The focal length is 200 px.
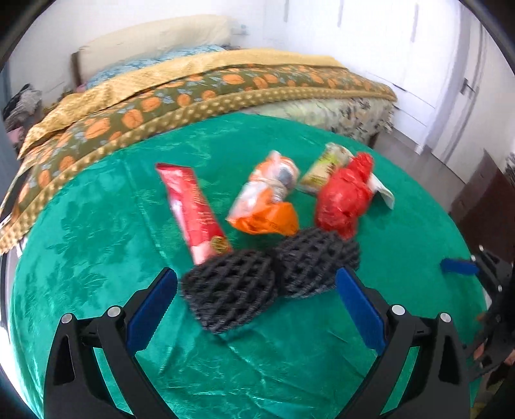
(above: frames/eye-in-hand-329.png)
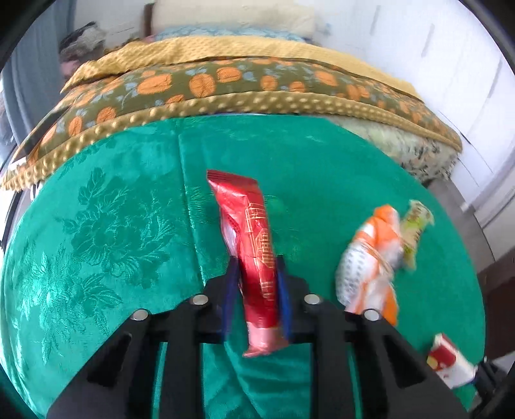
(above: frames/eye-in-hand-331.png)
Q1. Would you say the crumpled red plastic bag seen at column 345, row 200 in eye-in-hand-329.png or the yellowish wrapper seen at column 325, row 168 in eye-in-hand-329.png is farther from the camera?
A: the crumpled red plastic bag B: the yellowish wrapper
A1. B

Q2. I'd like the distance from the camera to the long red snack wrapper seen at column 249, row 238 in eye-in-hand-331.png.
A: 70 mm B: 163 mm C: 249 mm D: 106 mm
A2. D

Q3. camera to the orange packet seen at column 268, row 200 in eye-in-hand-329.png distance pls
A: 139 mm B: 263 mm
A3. A

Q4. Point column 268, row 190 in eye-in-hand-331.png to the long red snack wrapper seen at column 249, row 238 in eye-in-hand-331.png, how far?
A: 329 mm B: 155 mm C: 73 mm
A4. C

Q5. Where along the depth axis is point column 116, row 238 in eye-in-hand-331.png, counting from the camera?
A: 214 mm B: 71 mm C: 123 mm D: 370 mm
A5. C

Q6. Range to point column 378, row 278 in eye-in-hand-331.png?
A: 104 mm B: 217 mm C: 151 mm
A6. A

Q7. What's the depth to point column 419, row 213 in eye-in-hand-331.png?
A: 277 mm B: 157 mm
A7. B

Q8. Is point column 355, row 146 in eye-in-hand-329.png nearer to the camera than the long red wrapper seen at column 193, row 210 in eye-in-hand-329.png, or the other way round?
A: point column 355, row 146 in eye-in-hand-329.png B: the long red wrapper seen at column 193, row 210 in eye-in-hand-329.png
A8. B

